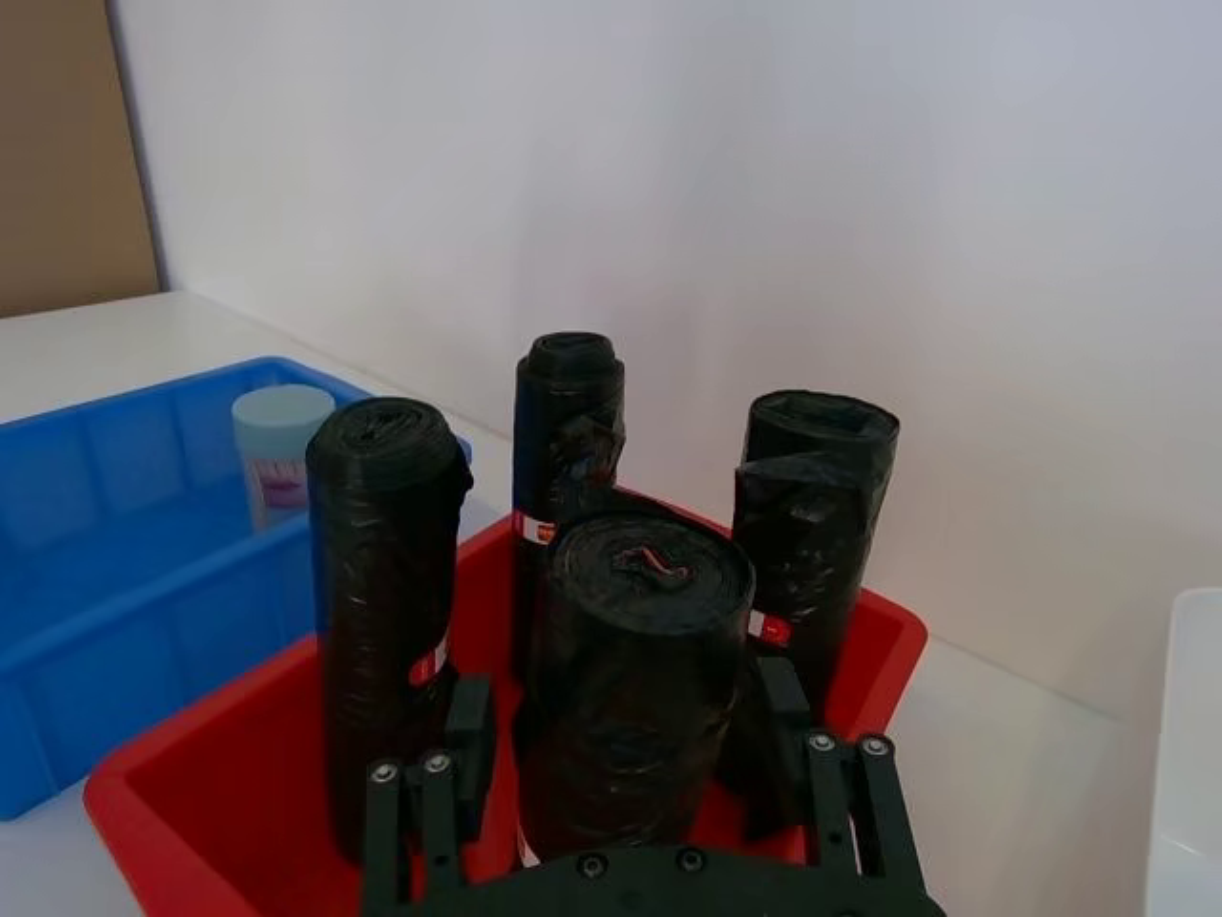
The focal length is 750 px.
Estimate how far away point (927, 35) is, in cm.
31.2
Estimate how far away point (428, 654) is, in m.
0.222
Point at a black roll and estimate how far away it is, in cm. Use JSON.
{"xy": [642, 639], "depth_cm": 14.5}
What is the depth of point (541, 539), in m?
0.299
